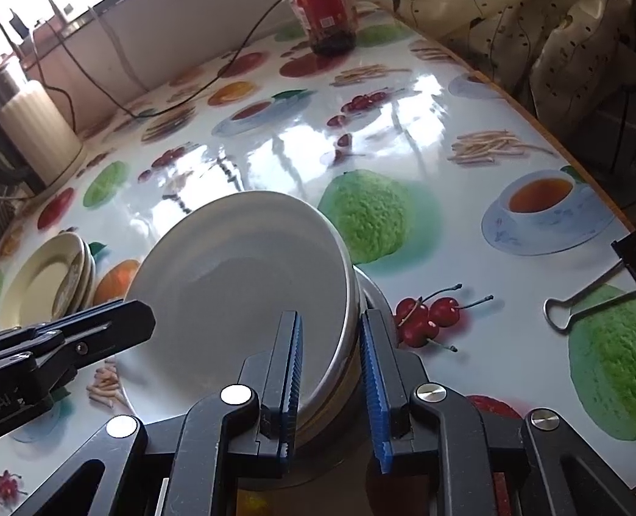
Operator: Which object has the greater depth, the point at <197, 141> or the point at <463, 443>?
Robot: the point at <197, 141>
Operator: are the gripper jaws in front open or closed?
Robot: They're open, with a gap between the two blue pads.
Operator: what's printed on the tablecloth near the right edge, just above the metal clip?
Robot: a cup of tea on a saucer
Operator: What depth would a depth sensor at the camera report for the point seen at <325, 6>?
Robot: 40.1cm
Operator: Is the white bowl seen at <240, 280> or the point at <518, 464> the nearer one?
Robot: the point at <518, 464>
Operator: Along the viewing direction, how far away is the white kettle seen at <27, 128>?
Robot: 43.9cm
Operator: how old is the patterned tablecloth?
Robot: can't tell from a photo
